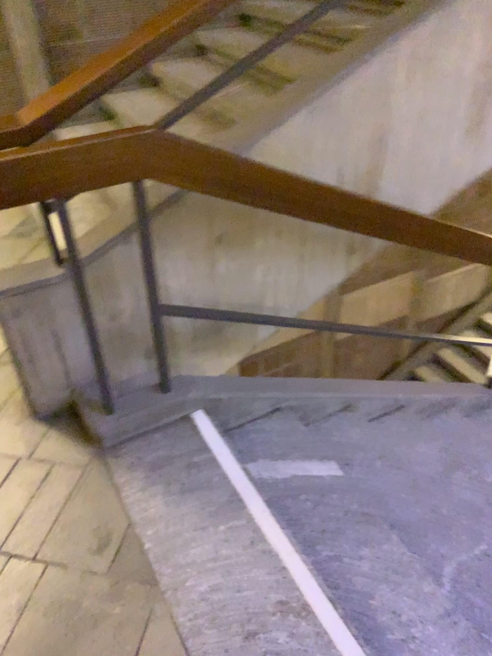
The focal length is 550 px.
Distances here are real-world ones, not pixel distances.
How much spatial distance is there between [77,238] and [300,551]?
1.16m

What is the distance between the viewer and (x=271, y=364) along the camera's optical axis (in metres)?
2.18

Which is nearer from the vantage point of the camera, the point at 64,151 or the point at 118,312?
the point at 64,151

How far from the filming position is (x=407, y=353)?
2499 mm

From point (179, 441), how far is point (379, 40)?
143 cm

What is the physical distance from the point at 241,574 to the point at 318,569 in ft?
0.90

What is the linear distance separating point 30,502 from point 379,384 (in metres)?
1.51

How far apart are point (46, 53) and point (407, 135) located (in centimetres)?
247

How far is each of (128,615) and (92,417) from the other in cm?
63

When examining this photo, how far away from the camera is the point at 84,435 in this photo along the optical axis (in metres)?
1.78

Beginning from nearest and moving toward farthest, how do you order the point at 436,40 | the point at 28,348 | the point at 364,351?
the point at 28,348
the point at 436,40
the point at 364,351

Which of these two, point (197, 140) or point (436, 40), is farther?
point (436, 40)

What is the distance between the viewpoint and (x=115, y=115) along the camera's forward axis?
10.6ft

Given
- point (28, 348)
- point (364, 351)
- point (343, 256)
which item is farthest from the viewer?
point (364, 351)

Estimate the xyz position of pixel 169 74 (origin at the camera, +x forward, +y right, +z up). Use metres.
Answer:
(3.23, -0.45, 1.50)

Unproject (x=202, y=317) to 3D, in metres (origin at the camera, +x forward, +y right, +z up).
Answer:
(1.85, -0.15, 0.03)

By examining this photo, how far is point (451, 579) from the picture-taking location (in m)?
1.70

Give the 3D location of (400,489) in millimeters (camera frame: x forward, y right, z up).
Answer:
(1987, 556, -583)

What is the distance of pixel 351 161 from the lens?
1889mm

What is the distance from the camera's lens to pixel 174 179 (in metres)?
1.41

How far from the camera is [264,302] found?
6.73 ft

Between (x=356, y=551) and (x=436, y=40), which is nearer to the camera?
(x=356, y=551)

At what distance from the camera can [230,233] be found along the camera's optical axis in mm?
1820
